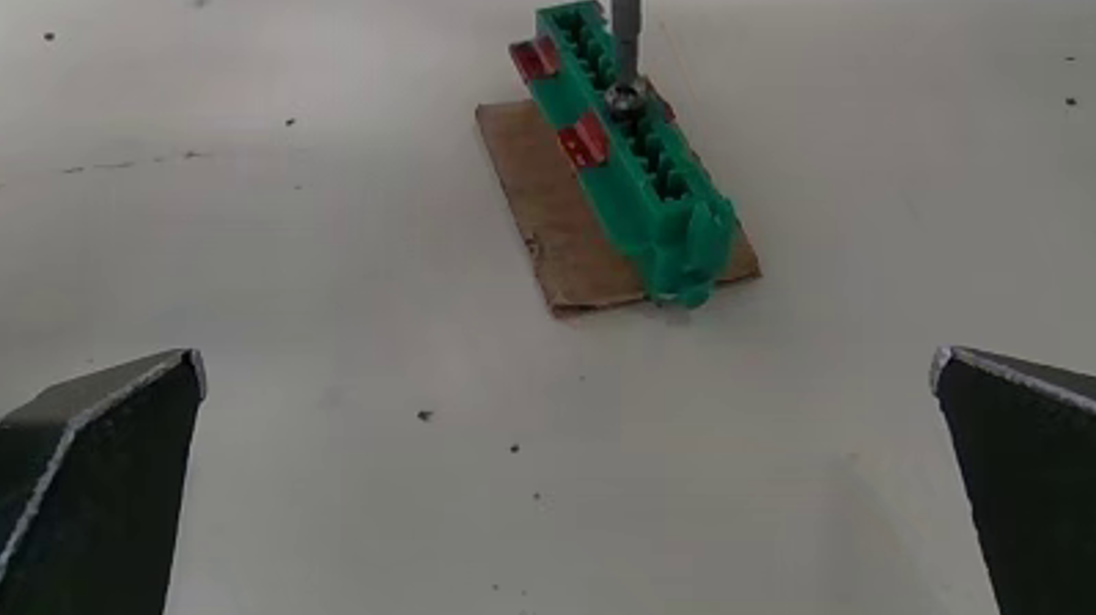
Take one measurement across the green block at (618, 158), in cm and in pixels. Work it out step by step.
Real size ≈ 1.4 cm
Edge pixels: (581, 183), (672, 123)
Size in pixels = sqrt((672 - 581)^2 + (183 - 123)^2) = 109 px
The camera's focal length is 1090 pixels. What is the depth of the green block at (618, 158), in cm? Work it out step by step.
Depth = focal length * real size / size in pixels = 1090 * 1.4 / 109 = 14.0 cm
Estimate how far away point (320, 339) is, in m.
0.13
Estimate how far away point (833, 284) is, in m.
0.14
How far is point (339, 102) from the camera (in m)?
0.16
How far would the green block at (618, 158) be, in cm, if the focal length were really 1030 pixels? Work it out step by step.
Depth = focal length * real size / size in pixels = 1030 * 1.4 / 109 = 13.2 cm
